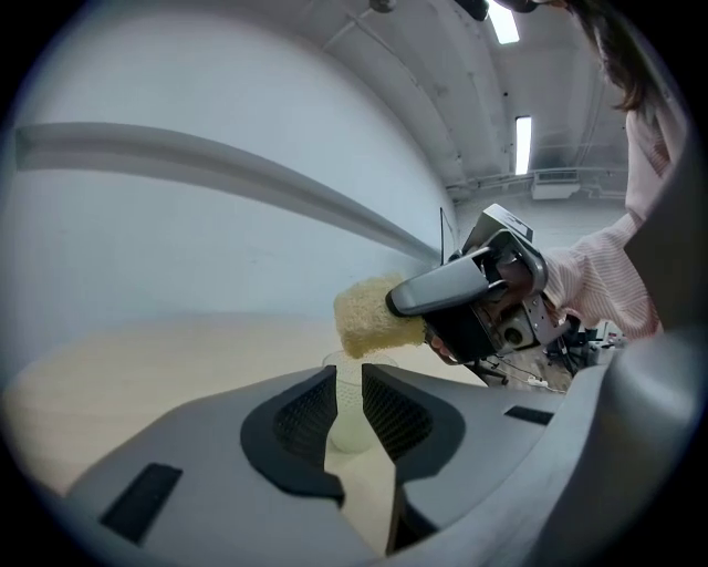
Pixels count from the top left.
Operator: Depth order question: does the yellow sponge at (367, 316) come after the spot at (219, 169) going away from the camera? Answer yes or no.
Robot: no
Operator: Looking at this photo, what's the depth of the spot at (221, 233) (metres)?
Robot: The camera is 0.619 metres from the spot at (221, 233).
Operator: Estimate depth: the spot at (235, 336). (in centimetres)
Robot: The camera is 41.9 centimetres from the spot at (235, 336).
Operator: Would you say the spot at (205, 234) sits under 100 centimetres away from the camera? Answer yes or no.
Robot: yes
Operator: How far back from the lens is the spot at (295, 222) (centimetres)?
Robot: It's 87.8 centimetres away.
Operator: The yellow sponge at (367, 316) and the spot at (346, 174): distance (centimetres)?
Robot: approx 106.7 centimetres
